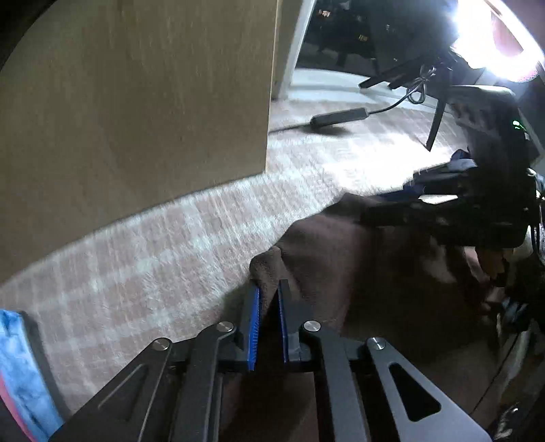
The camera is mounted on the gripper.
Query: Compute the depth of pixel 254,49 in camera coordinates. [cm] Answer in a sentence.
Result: It's 8.0 cm away.
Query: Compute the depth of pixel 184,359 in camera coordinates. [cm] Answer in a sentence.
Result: It's 6.3 cm away.
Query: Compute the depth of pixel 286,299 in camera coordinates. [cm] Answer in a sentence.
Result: It's 10.0 cm away.
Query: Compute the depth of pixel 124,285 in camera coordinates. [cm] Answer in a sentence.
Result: It's 11.3 cm away.
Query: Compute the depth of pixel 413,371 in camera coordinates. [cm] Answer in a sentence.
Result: It's 4.7 cm away.
